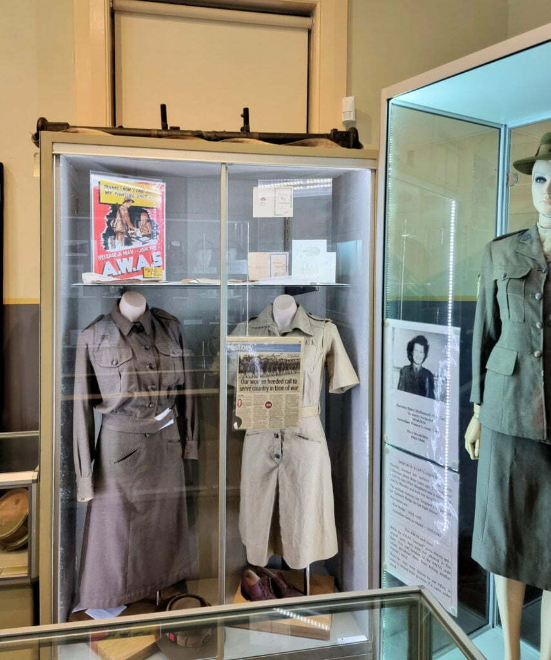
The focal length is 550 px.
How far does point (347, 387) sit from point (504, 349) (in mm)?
775

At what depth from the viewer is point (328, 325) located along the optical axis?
2.31m

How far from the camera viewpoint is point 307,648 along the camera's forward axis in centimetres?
97

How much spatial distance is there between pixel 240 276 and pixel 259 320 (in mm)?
200

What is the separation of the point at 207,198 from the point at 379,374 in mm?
975

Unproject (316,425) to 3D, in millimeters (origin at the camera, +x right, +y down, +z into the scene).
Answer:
(171, 396, 2273)

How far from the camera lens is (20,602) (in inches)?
83.0

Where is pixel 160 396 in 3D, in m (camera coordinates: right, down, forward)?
(-0.47, 0.27, 2.24)

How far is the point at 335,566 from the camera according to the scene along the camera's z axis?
246 cm

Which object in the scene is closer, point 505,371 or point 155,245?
point 505,371

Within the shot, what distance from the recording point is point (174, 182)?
2191 millimetres

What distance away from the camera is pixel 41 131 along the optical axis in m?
1.95

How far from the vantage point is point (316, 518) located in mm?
2285

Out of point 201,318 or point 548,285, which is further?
point 201,318

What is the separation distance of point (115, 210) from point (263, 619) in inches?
63.2

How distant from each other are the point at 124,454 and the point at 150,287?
0.68 meters

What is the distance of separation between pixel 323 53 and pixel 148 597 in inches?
103

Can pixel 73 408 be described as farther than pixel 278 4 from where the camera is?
No

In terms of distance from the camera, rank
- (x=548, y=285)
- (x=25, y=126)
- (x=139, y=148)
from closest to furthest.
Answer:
(x=548, y=285) < (x=139, y=148) < (x=25, y=126)

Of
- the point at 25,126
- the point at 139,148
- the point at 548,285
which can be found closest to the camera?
the point at 548,285

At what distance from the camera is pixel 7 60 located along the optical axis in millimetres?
2473

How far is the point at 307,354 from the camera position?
2.27 meters

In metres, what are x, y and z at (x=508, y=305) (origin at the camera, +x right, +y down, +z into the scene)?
(0.70, -0.07, 1.65)
